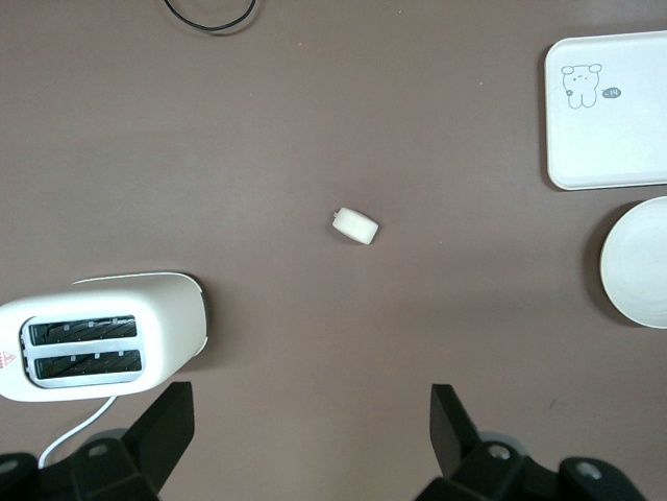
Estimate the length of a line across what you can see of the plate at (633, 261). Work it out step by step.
True size ≈ 17.1 cm
Edge pixels: (633, 208), (633, 320)
Size in the image = 320 − 208 = 112 px
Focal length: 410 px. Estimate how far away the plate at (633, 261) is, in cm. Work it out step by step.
Distance = focal length × true size / size in the image = 410 × 17.1 / 112 = 62.6 cm
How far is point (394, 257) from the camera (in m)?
0.624
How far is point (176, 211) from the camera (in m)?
0.618
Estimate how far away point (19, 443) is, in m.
0.650
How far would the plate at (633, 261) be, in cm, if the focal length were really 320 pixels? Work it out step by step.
Distance = focal length × true size / size in the image = 320 × 17.1 / 112 = 48.9 cm
